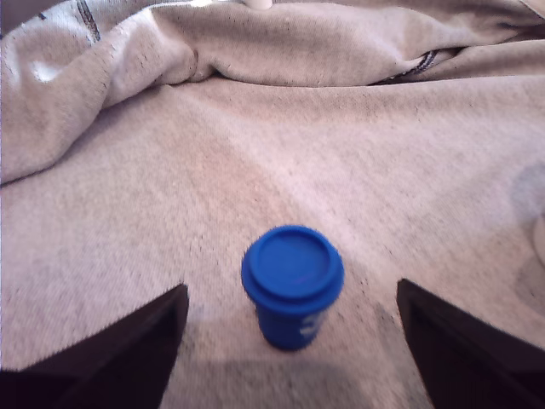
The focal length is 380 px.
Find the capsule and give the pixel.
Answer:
[293, 285]

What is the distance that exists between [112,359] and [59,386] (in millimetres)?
16

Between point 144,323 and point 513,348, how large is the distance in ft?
0.289

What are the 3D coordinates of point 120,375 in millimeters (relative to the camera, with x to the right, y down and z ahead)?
(-36, 40, 90)

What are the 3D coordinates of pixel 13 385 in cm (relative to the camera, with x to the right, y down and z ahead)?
(-4.1, 2.9, 6.0)

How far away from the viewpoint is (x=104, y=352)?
8.8 cm

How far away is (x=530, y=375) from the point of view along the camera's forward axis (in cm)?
7.1

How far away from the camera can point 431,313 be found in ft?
0.345

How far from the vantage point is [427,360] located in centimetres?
11.0

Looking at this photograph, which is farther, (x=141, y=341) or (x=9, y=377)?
(x=141, y=341)

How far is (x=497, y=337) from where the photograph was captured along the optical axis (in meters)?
0.089

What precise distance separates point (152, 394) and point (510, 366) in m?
0.087

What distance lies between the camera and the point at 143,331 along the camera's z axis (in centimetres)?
9.9

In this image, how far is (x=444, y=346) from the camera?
0.100m

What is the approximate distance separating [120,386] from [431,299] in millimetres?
85

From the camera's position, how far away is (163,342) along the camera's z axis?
0.362ft
